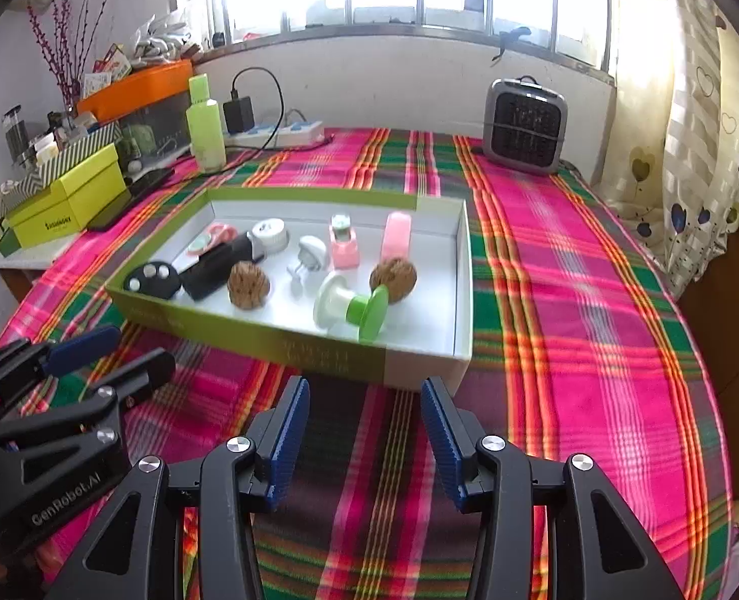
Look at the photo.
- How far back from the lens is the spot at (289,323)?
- 187 mm
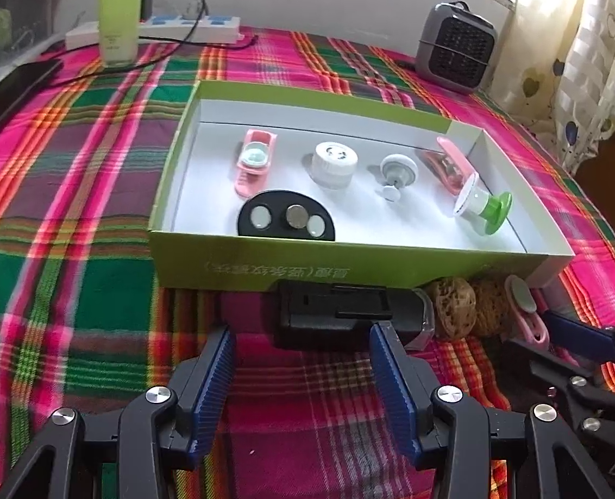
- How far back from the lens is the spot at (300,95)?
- 221 mm
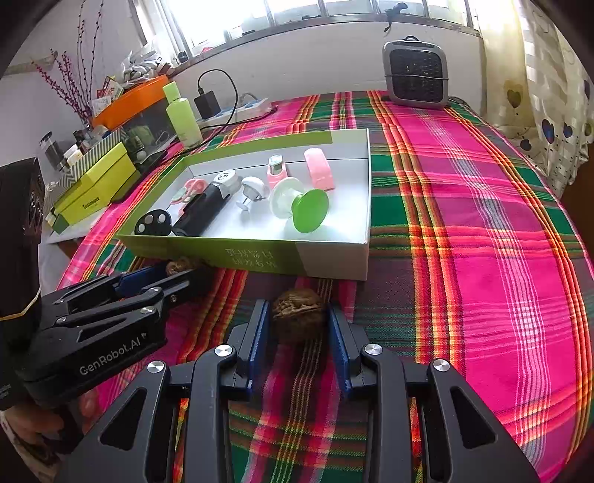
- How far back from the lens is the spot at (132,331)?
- 75 mm
